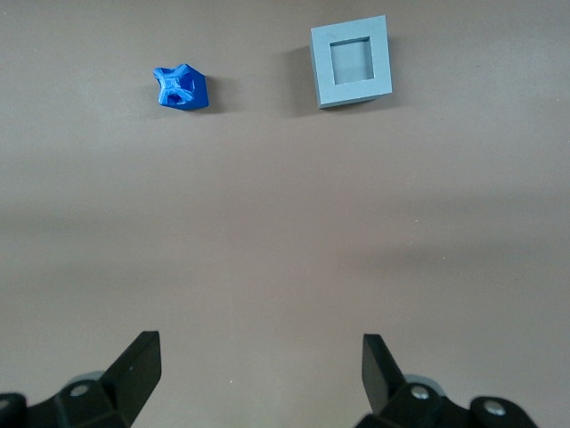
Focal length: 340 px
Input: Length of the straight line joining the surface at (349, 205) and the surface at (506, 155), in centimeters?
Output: Roughly 24.7 centimeters.
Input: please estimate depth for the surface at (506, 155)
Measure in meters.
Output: Around 0.514 meters.
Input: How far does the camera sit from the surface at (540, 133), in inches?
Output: Roughly 20.0 inches from the viewpoint.
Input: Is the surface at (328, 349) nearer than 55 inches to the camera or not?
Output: Yes.
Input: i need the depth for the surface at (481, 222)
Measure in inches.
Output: Roughly 20.9 inches.
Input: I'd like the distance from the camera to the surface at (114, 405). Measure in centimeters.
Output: About 10.6 centimeters from the camera.
